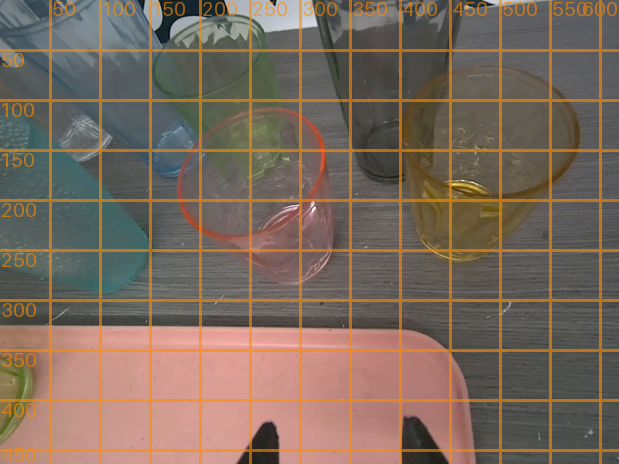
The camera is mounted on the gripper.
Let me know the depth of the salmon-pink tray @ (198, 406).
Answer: The salmon-pink tray @ (198, 406) sits about 21.7 centimeters away.
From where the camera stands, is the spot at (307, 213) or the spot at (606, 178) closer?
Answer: The spot at (307, 213) is closer.
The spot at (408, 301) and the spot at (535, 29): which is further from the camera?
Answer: The spot at (535, 29) is further away.
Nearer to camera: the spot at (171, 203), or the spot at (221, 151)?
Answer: The spot at (221, 151) is closer to the camera.
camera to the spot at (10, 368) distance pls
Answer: That's 24.7 centimeters.
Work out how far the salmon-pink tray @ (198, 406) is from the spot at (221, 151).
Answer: approx 15.5 centimeters
